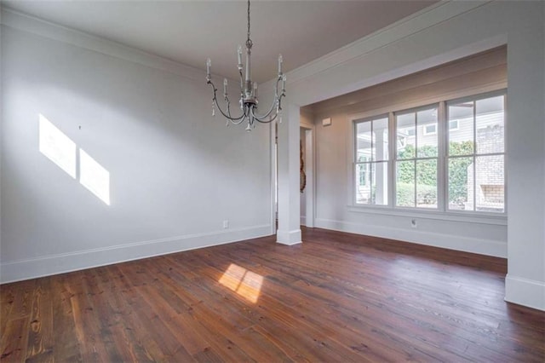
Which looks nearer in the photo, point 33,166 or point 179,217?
point 33,166

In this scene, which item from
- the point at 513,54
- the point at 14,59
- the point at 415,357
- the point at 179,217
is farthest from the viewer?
the point at 179,217

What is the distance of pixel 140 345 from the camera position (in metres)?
1.71

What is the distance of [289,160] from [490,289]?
3.02 meters

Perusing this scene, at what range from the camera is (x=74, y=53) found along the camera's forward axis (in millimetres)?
3164

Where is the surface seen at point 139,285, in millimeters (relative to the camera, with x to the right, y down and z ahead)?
(-1414, 1098, 2719)

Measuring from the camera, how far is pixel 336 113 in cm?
570

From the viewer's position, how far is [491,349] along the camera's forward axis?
5.38ft

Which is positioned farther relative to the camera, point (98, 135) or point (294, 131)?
point (294, 131)

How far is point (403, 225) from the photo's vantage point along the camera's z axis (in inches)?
183

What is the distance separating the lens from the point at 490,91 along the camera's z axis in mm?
3760

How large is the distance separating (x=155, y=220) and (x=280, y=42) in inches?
120

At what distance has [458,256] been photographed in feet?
11.9

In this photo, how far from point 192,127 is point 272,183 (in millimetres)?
1905

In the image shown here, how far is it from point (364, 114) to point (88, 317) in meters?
5.23

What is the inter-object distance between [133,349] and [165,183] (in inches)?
100

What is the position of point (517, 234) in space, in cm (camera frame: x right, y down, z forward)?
(216, 47, 226)

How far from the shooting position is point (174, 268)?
10.6 feet

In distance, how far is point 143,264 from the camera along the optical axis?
339 cm

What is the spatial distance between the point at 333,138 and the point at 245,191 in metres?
2.39

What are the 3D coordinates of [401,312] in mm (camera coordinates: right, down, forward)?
(1067, 1081, 2119)

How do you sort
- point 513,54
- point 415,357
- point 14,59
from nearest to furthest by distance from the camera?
point 415,357 < point 513,54 < point 14,59

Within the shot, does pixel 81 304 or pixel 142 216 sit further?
pixel 142 216
